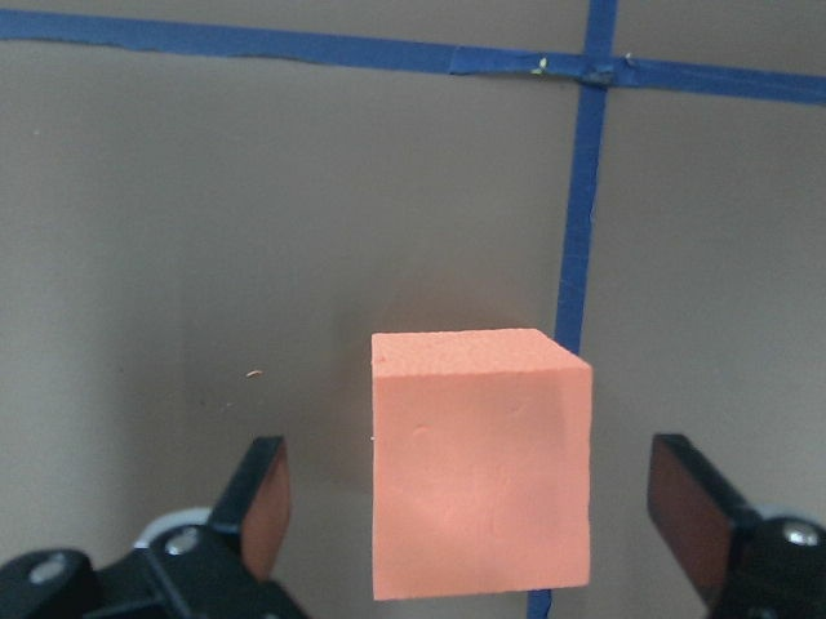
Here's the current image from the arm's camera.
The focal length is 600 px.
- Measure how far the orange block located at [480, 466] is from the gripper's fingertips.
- I'd put it at 0.5 centimetres.
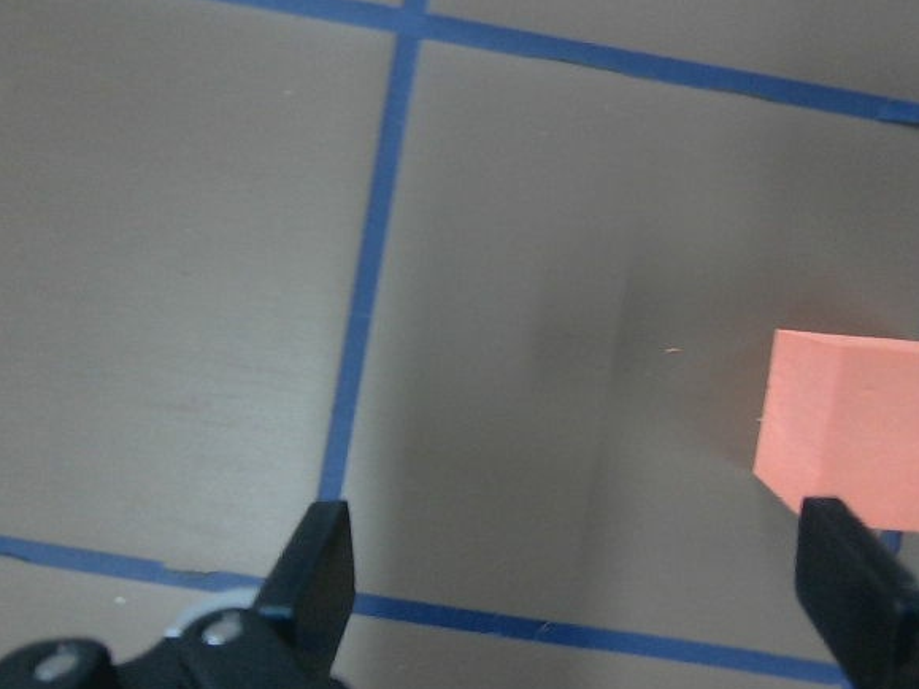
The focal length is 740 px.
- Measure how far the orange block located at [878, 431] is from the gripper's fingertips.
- I'd put it at 14.6 centimetres.
